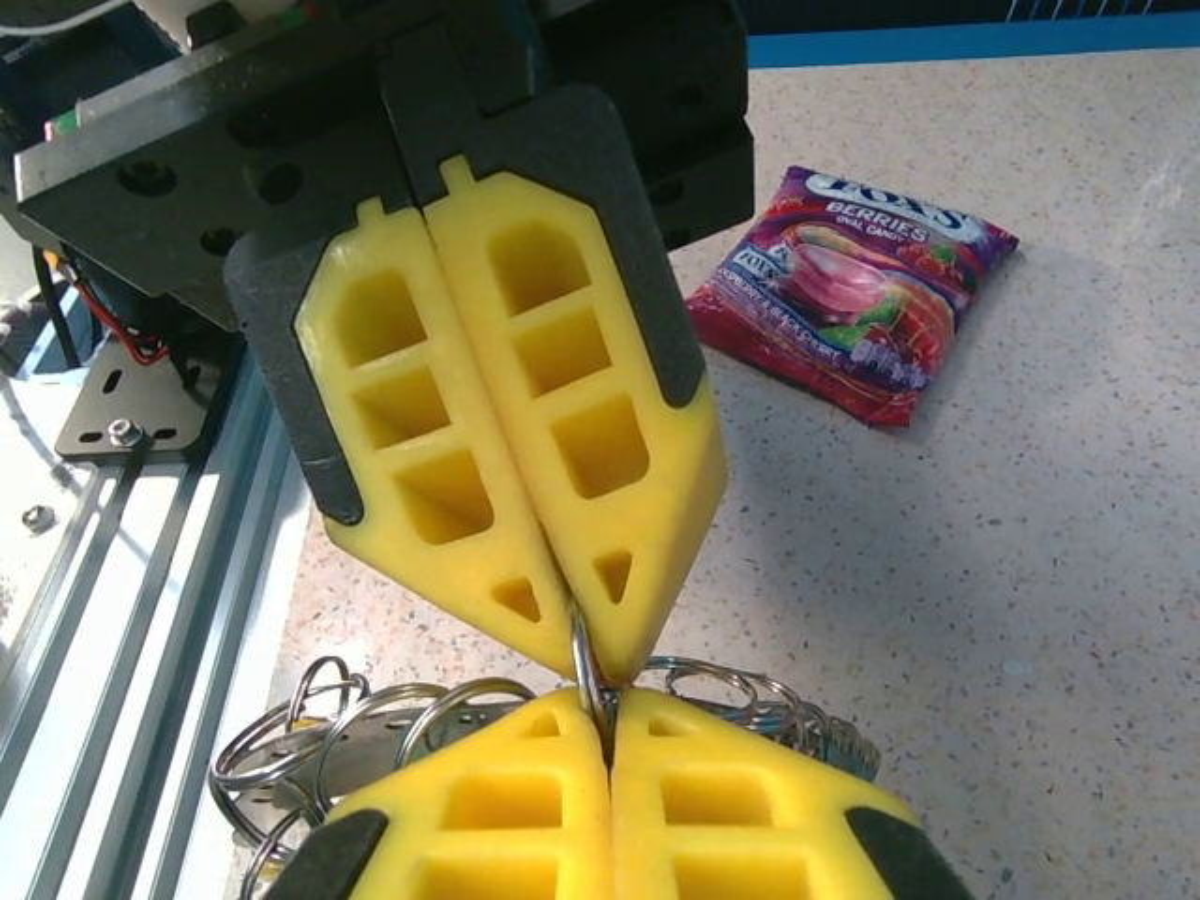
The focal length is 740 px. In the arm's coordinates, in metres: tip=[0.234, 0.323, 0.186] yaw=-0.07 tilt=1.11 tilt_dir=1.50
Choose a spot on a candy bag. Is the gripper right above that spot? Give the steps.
Candy bag: pixel (848, 289)
Going straight down, the gripper lands at: (613, 897)
Gap right in the picture ~ 0.119 m
Gap up in the picture ~ 0.253 m
Picture right, in the arm's axes = (cos(yaw), sin(yaw)) = (cos(-0.07), sin(-0.07)) = (0.998, -0.070)
Picture up, in the arm's axes = (-sin(yaw), cos(yaw)) = (0.070, 0.998)
Move = gap right * picture right + gap up * picture up = 0.119 * (0.998, -0.070) + 0.253 * (0.070, 0.998) = (0.136, 0.244) m
New position = tip + move = (0.234, 0.323) + (0.136, 0.244) = (0.370, 0.567) m
Distance to move = sqrt(0.136**2 + 0.244**2) = 0.279 m
Lined up (within 0.02 m)? 0.279 >= 0.02, so no
